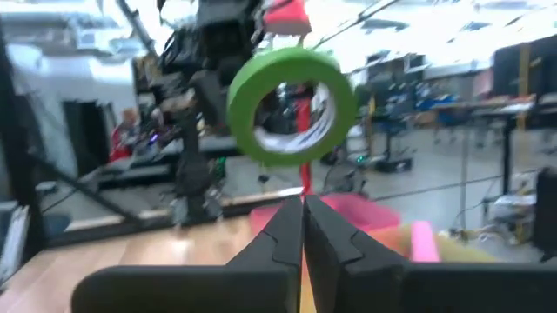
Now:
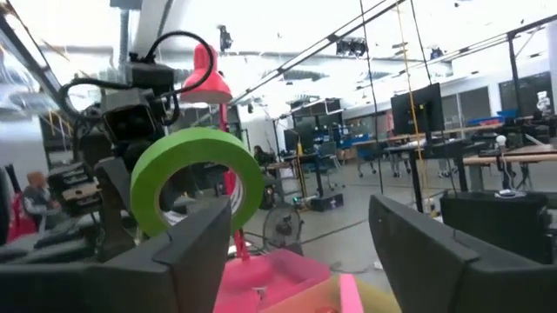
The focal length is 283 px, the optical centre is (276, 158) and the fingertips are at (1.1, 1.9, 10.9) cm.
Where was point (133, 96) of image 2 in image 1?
[229, 8]
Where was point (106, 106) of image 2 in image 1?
[203, 18]
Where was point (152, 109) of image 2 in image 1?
[245, 25]
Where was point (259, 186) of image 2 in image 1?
[350, 112]
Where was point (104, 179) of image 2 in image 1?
[199, 92]
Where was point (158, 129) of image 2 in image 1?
[248, 48]
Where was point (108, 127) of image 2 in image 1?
[202, 41]
